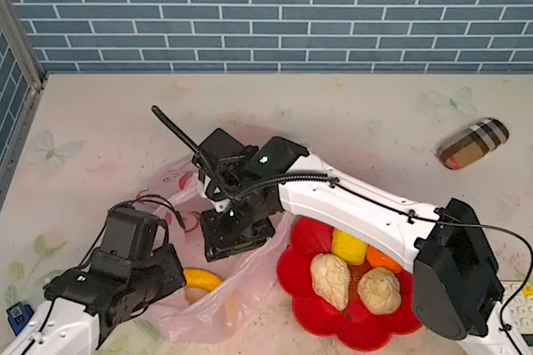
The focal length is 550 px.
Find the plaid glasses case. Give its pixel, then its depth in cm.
(486, 134), 109.2 cm
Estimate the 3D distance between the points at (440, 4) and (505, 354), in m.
0.736
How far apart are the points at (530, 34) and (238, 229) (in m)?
0.818
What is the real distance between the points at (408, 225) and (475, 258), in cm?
8.3
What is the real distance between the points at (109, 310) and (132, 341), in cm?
29.9
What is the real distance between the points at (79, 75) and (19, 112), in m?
0.154
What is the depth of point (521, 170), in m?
1.081
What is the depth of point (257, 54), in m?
1.236
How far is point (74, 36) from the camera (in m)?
1.192
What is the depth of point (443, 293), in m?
0.537
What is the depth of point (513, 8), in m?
1.138
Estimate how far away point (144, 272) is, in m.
0.721
